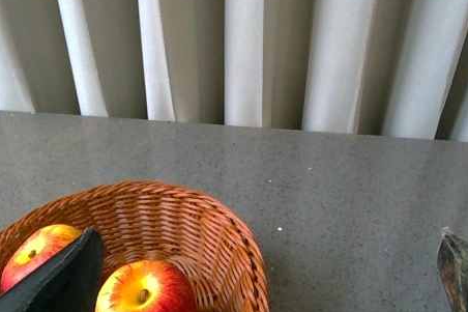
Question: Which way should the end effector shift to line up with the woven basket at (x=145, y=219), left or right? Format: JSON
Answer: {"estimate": "left"}

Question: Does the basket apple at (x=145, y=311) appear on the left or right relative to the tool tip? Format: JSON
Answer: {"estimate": "left"}

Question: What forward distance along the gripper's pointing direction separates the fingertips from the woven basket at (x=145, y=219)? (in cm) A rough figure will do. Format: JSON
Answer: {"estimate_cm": 25}

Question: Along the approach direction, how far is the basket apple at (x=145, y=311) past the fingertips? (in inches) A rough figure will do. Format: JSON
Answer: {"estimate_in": 4}

